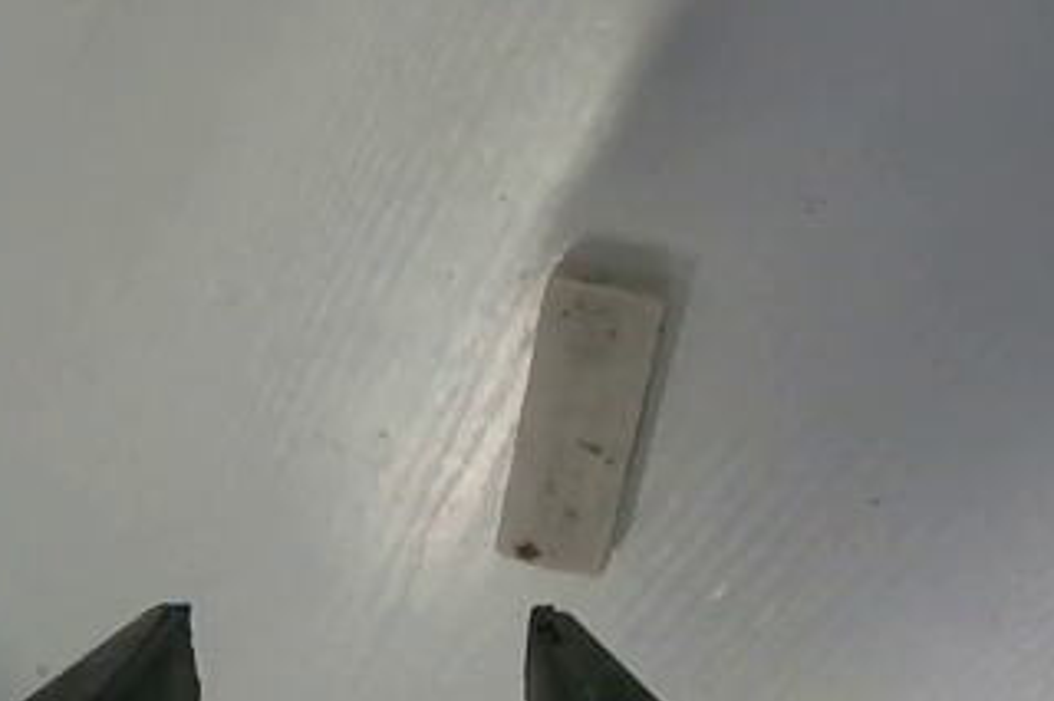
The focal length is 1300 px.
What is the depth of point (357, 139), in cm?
22.9
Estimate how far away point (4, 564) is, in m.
0.29
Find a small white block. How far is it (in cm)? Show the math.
Pixel: (601, 334)
Endpoints: (522, 411), (638, 436)
Span in the image = sqrt((638 - 522)^2 + (436 - 411)^2) = 119 px
True span ≈ 2.0 cm
Depth = focal length * true span / span in the image = 1300 * 2.0 / 119 = 21.8 cm
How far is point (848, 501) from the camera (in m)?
0.22
